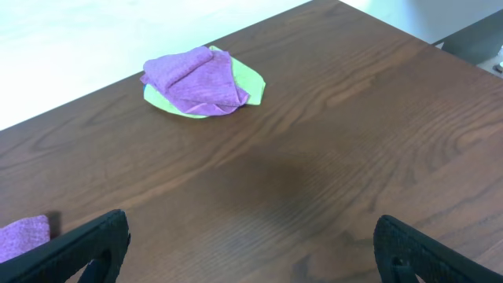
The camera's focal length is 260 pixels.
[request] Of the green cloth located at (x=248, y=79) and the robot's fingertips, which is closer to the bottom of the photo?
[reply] The robot's fingertips.
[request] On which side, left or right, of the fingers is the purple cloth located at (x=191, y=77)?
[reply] Left.
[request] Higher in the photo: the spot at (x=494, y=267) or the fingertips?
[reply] The fingertips.
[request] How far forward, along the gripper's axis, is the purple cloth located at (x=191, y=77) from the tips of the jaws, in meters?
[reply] 0.385 meters.
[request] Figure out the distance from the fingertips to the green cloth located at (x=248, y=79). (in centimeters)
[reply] 41.8 centimeters.
